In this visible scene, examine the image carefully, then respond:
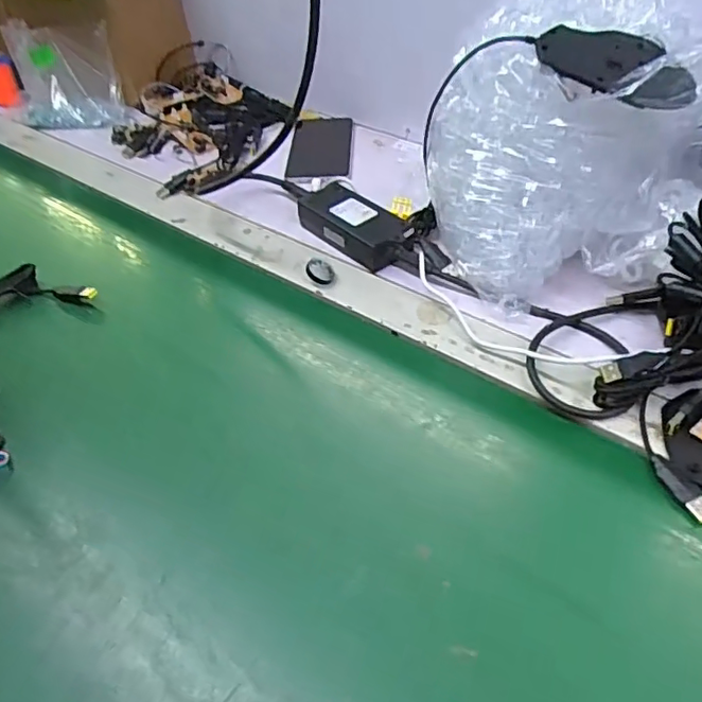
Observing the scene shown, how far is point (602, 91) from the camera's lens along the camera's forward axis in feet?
1.375

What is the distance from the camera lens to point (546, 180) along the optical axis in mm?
464

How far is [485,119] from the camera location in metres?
0.463

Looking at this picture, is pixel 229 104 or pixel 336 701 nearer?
pixel 336 701

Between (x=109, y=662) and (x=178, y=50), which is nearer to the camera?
(x=109, y=662)

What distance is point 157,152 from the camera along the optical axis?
0.723 metres

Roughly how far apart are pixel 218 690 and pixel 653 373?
0.338 m

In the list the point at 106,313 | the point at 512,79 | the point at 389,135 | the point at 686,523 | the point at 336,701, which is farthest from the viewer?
the point at 389,135

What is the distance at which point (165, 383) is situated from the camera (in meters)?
0.458

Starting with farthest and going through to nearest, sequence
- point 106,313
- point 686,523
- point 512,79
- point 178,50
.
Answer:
point 178,50 > point 106,313 > point 512,79 > point 686,523

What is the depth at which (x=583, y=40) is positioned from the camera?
1.421 ft

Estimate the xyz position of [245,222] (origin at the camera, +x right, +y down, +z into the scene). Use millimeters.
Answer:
(-107, -131, 611)

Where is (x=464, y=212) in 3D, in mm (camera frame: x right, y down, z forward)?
(93, -113, 495)

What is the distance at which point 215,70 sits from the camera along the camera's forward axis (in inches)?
32.93

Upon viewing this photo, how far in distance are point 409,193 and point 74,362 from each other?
1.201ft

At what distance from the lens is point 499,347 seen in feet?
1.552

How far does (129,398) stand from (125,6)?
55.2 centimetres

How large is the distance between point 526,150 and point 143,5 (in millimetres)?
569

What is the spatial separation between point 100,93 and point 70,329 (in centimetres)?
42.9

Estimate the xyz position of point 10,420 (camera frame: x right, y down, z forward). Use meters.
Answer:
(-0.247, 0.050, 0.429)

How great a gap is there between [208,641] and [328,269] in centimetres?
31.7

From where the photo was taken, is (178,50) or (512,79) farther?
(178,50)

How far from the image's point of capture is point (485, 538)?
1.156ft
